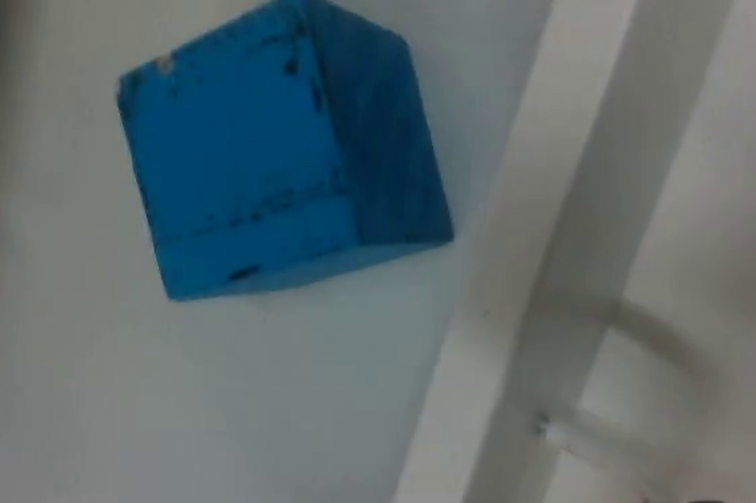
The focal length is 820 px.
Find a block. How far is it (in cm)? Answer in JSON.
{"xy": [277, 147], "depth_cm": 16.6}
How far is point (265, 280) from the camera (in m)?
0.186
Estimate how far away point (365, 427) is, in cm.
22.2
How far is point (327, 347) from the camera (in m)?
0.229
